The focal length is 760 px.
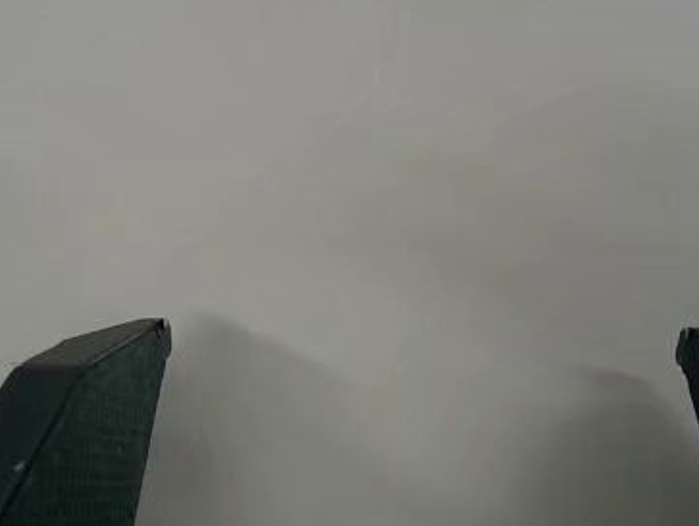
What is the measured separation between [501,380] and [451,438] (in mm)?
12

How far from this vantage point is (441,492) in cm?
9.5

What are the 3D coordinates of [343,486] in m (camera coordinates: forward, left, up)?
(0.094, 0.001, -0.028)

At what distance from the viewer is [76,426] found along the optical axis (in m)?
0.07

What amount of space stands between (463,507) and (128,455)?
0.135 feet

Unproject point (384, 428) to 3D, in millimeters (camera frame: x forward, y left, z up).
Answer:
(100, -5, -22)

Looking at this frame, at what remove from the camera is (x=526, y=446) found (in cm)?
9.7

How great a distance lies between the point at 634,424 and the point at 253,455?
0.05 m

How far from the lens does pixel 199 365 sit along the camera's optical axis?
4.31 inches

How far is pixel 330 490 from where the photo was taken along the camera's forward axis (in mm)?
94

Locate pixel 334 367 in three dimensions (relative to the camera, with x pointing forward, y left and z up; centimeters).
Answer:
(10.8, 0.2, -1.5)

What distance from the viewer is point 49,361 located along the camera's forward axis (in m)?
0.07

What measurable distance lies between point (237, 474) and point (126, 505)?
0.065 ft

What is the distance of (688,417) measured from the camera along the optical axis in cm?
10.1

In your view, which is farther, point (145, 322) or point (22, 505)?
point (145, 322)

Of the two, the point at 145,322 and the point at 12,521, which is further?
the point at 145,322

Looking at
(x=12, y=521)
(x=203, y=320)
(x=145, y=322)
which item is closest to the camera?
(x=12, y=521)

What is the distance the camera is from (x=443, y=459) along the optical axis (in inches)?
3.78

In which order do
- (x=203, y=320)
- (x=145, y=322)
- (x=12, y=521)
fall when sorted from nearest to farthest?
(x=12, y=521) → (x=145, y=322) → (x=203, y=320)

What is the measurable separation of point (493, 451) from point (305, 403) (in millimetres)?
26

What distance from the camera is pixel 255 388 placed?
10.6cm

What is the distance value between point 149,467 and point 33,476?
0.04 meters
